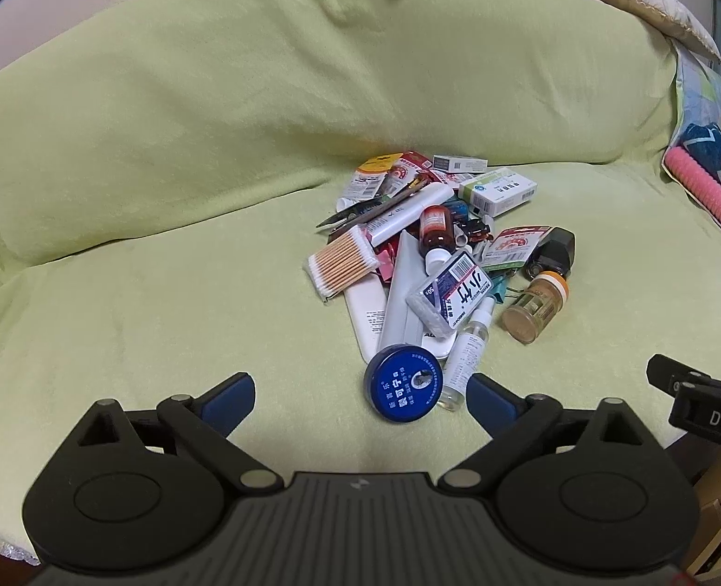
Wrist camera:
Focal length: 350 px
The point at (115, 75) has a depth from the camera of thirty-seven centimetres.
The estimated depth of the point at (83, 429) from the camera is seven centimetres.
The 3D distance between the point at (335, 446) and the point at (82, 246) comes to sixty-two centimetres.
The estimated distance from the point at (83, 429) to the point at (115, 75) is fifty-nine centimetres.
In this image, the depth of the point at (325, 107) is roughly fifty-one centimetres.
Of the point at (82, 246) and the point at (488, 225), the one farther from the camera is the point at (82, 246).
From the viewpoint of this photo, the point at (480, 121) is fifty-seven centimetres away.
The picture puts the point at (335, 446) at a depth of twenty-seven centimetres.
